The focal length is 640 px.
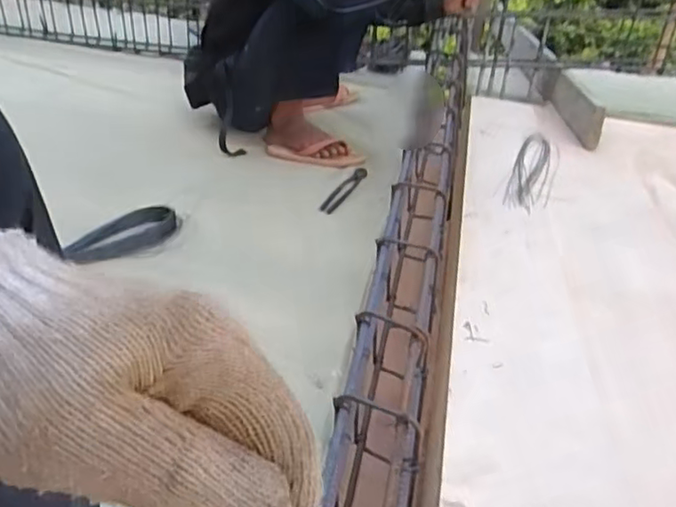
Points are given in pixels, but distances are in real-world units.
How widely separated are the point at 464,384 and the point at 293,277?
35.5 cm

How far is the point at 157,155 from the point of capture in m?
1.737

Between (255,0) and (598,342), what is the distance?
1066 millimetres

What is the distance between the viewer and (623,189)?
1.575 meters

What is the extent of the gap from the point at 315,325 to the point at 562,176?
908mm

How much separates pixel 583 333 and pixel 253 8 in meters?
1.042

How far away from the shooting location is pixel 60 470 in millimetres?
172

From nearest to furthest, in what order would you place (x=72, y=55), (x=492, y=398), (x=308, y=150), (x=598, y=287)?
(x=492, y=398)
(x=598, y=287)
(x=308, y=150)
(x=72, y=55)

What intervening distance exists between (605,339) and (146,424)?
986 millimetres

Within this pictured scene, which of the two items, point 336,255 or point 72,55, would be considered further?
point 72,55

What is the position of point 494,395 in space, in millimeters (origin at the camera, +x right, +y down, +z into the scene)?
(217, 198, 885)

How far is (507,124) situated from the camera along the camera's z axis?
1.969 meters

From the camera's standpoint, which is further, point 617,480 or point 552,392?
point 552,392

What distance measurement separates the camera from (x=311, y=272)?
109.8 centimetres

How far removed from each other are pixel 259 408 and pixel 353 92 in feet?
6.673

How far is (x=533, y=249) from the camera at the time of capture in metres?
1.271

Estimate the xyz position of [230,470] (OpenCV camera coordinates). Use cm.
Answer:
(-3.0, 6.1, 17.9)

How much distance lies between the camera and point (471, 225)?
1.316 meters

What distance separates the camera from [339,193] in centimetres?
141.5

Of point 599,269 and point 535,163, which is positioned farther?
point 535,163

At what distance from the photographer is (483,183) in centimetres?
147.2

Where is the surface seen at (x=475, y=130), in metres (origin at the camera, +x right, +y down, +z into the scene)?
(0.400, -0.359, 1.851)

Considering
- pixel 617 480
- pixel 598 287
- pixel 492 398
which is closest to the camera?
pixel 617 480
